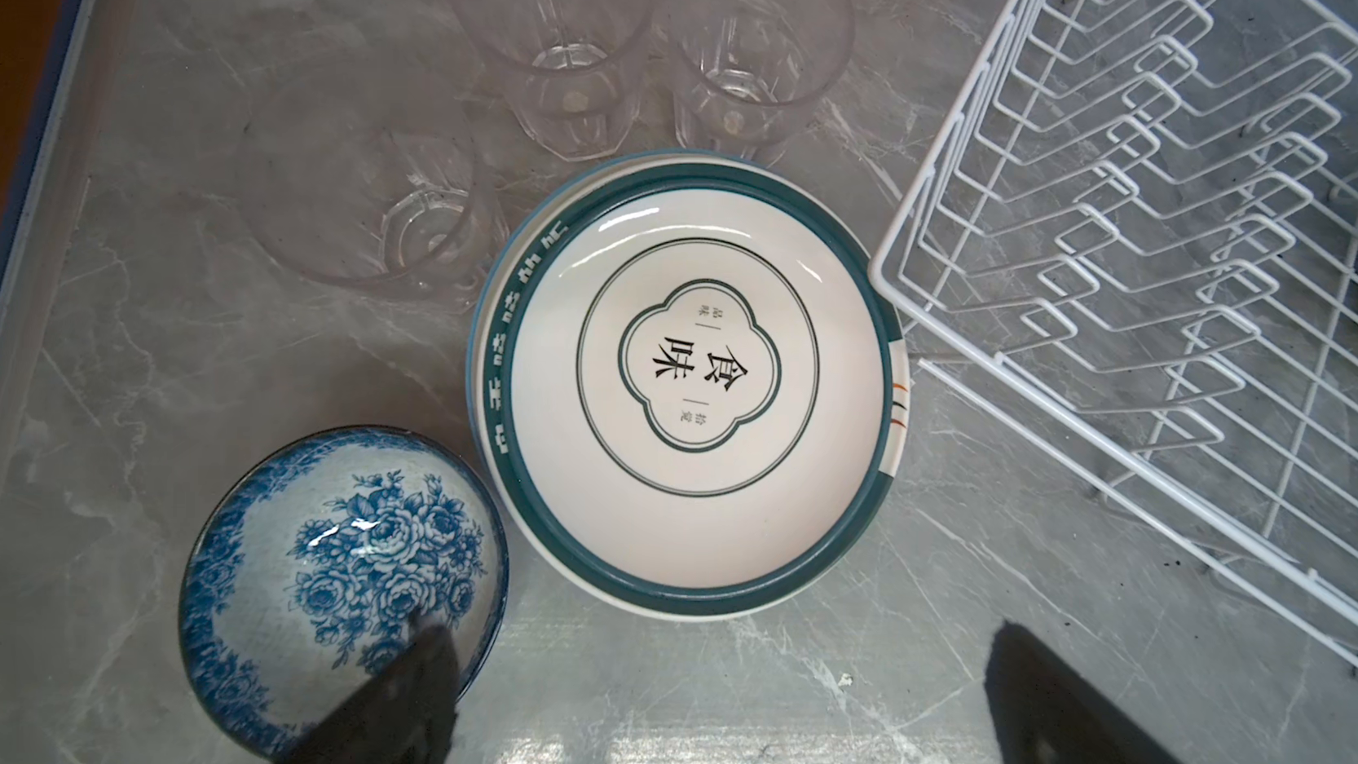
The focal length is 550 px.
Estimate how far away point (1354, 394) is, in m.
0.36
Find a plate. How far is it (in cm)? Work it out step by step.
Position in the image: (690, 369)
Endpoints: (526, 223), (848, 546)
Apparent span = √((848 - 526)² + (546 - 223)²) = 456 px
Actual span ≈ 20.4 cm
Depth = focal length × actual span / apparent span = 550 × 20.4 / 456 = 24.6 cm
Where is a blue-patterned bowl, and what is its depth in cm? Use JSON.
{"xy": [352, 536], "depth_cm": 25.4}
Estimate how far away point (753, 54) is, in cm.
33.2
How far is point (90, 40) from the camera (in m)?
0.28
